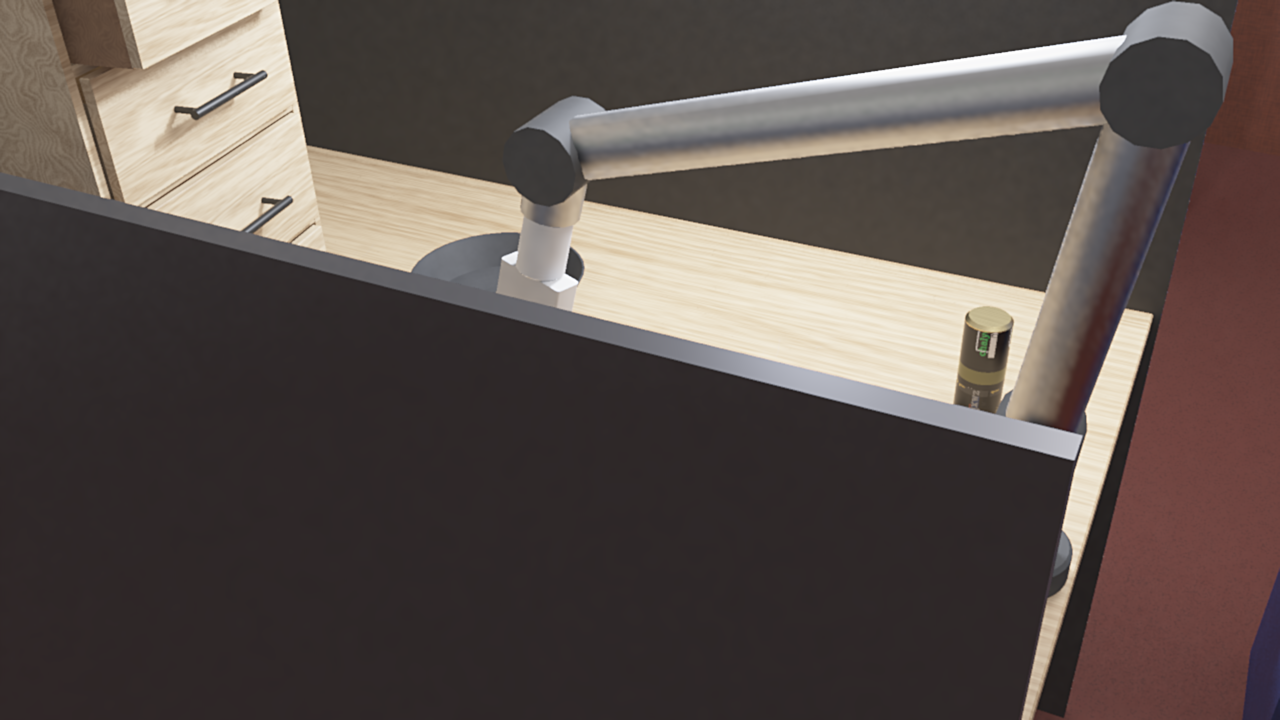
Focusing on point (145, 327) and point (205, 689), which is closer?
point (145, 327)

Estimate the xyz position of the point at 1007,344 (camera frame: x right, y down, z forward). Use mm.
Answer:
(405, -17, 1310)

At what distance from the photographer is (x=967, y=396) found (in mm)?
1348

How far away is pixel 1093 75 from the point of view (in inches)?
34.60

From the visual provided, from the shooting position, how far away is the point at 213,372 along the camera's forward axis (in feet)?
2.618

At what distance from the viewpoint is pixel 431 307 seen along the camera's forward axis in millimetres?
667

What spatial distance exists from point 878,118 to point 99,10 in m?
0.696

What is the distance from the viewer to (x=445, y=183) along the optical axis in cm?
198.1

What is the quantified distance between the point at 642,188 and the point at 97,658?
104.2 cm

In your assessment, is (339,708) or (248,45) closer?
(339,708)

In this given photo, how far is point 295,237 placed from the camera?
5.091 feet

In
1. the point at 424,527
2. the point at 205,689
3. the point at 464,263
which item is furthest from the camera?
the point at 464,263

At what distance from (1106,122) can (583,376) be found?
0.502m

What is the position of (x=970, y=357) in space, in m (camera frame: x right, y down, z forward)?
(0.368, -0.003, 1.322)

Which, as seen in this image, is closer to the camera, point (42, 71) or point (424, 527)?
point (424, 527)

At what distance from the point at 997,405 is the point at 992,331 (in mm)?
105

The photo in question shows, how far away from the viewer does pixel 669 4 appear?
166.4 centimetres

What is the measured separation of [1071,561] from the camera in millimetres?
1135

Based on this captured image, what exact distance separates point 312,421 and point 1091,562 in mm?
1391

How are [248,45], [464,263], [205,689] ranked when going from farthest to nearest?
[464,263] → [248,45] → [205,689]

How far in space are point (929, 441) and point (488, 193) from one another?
147.2 cm

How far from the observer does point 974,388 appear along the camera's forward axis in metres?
1.337

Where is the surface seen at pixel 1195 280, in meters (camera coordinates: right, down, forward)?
(1.494, -0.214, 3.196)
